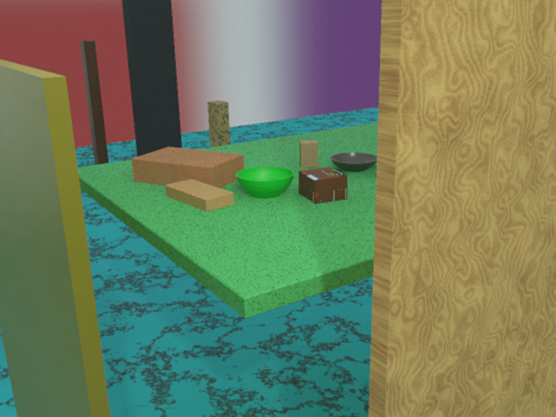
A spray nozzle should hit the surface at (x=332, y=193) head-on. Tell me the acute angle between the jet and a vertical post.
Around 90 deg.

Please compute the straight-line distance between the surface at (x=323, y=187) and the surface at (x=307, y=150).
Around 10 inches.

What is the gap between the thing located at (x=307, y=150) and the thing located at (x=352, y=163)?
Around 1 inch.

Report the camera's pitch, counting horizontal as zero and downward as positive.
Around 18 deg.

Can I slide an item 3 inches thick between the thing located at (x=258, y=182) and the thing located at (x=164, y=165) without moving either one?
No.

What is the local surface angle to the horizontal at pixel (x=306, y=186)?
Around 90 deg.

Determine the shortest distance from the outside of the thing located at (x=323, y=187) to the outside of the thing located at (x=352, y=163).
Around 4 inches.

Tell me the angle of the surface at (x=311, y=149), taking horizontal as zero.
Around 90 deg.

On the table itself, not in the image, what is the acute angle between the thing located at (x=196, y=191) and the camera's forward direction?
Around 41 deg.

